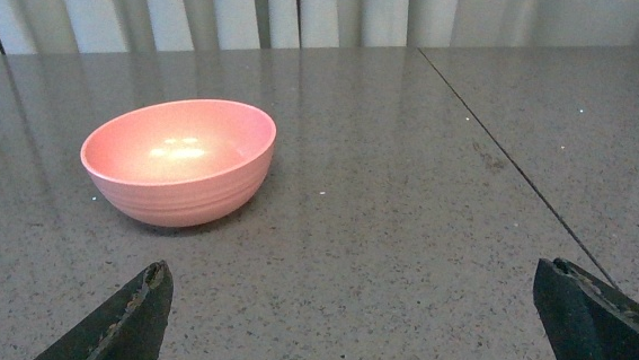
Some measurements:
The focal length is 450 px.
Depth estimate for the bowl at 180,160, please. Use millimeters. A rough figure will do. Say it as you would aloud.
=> Three hundred eighty-six millimetres
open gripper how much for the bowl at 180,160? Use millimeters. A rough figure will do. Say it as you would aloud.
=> One hundred sixteen millimetres
